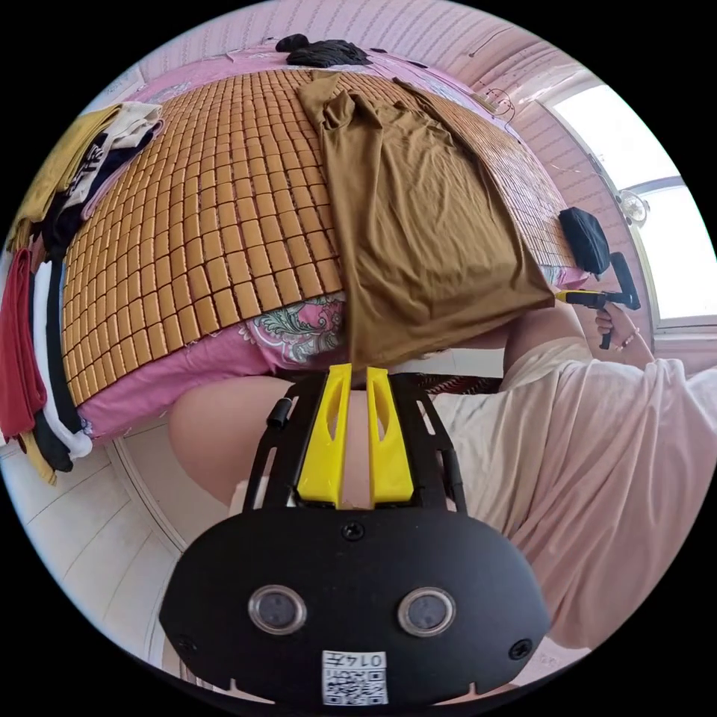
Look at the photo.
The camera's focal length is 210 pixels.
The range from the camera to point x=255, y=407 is 20 cm.
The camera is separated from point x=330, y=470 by 7 cm.
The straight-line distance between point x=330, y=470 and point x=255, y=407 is 17 cm.
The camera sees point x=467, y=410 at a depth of 25 cm.
